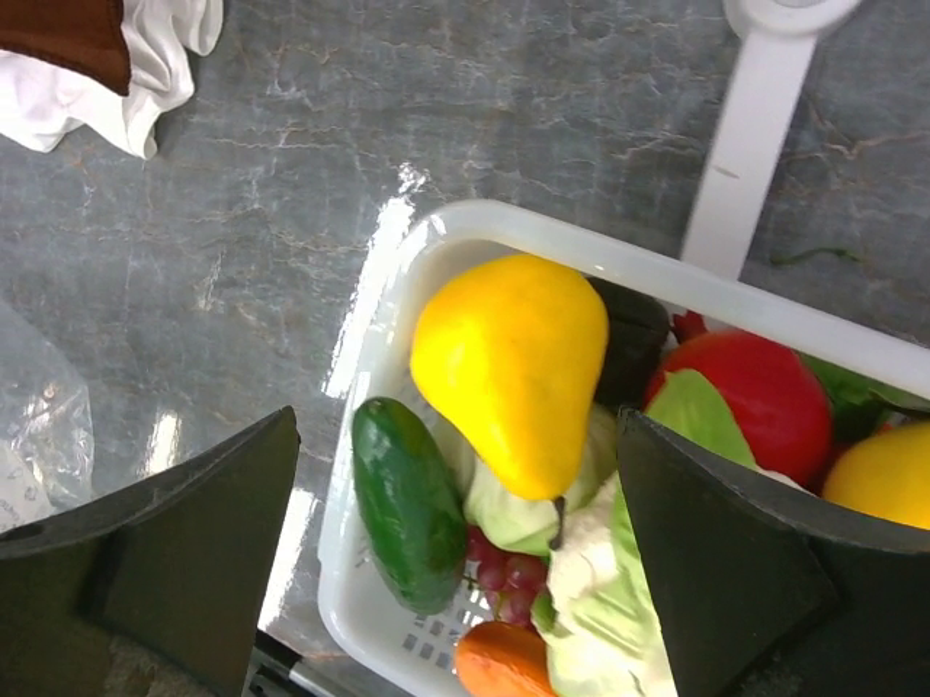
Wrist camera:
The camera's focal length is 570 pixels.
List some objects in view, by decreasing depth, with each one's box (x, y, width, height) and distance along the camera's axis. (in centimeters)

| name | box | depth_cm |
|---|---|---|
| clear plastic bag | [0, 302, 93, 229] | 48.2 |
| white cloth | [0, 0, 222, 158] | 37.6 |
| red grape | [466, 526, 38, 39] | 32.3 |
| white plastic basket | [318, 200, 612, 497] | 31.2 |
| red grape | [477, 559, 29, 32] | 30.7 |
| red grape | [500, 590, 36, 37] | 30.2 |
| red grape | [506, 555, 42, 36] | 30.2 |
| white plastic utensil | [680, 0, 182, 279] | 25.3 |
| green cucumber | [352, 398, 116, 218] | 23.0 |
| red tomato | [647, 330, 184, 156] | 21.9 |
| yellow fruit | [411, 254, 198, 246] | 19.3 |
| green leafy cabbage | [532, 475, 144, 222] | 18.8 |
| yellow fruit | [822, 423, 108, 107] | 18.6 |
| green leafy cabbage | [645, 369, 114, 100] | 18.5 |

